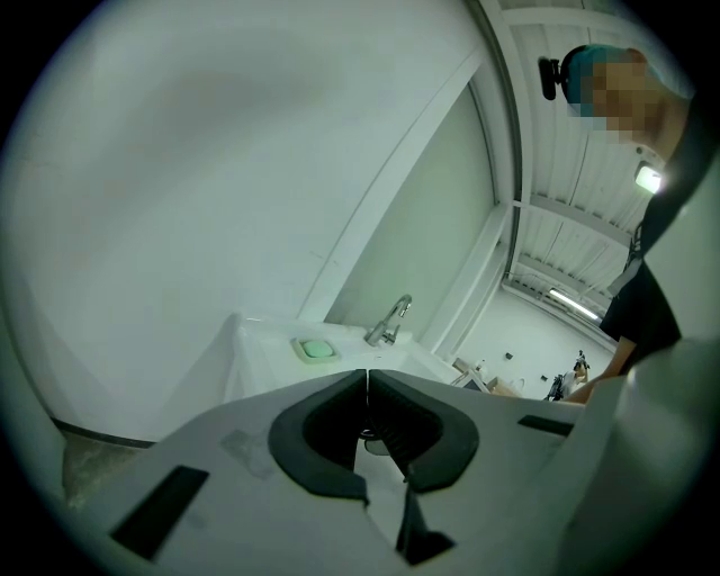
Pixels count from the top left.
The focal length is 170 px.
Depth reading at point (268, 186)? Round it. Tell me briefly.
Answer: Somewhere near 11 inches.
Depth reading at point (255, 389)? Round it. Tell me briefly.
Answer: Somewhere near 9 inches.
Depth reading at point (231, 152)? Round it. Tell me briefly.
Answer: Somewhere near 8 inches.
